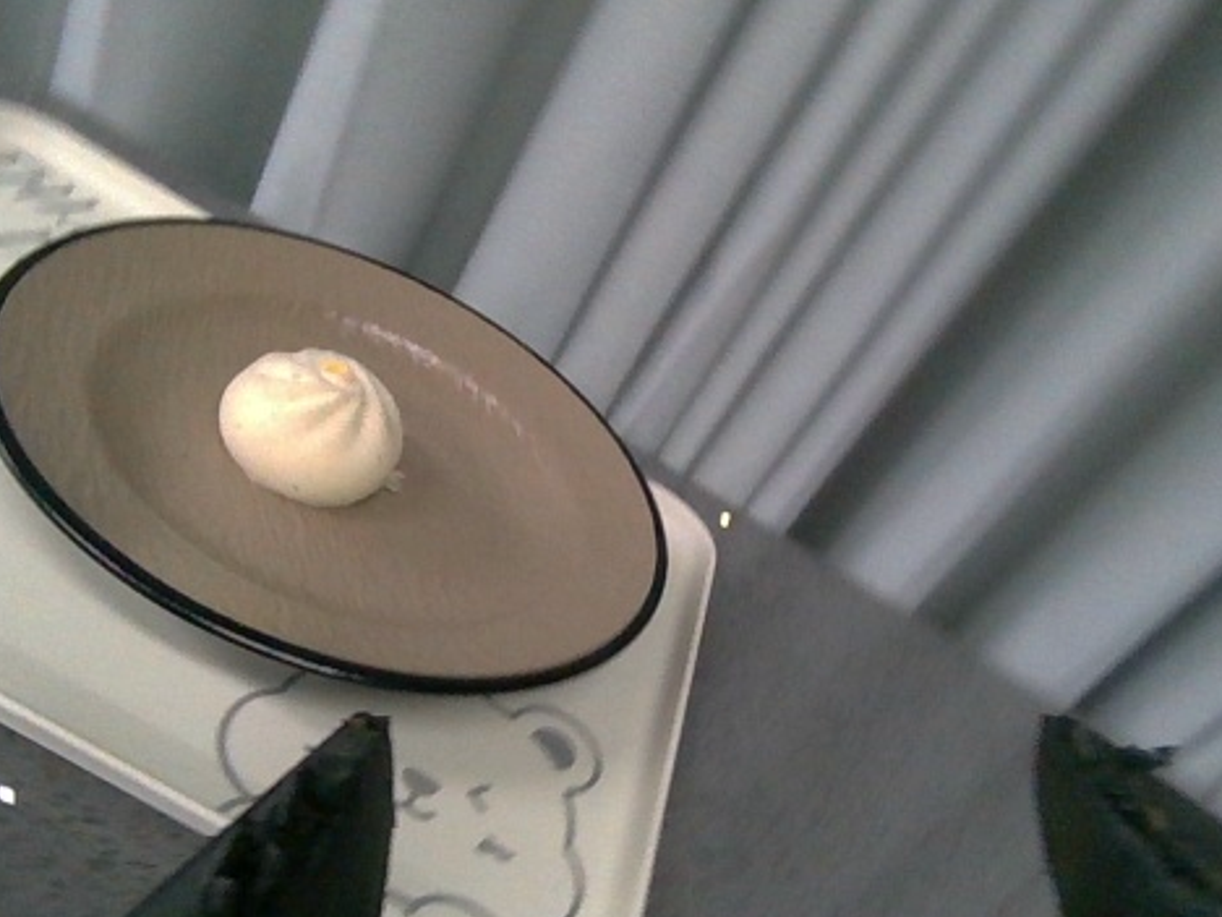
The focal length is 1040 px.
Query: Please report the distance between the lens and the plate. A rough figure will do. Don't use digits.
Result: fourteen inches
Query: Please report the distance between the lens and the cream-white pleated bun. A rough figure will do. Don't use digits.
Result: thirteen inches
Query: How wide does the cream-white pleated bun measure? A rough figure will do. Don't use digits.
Result: two inches
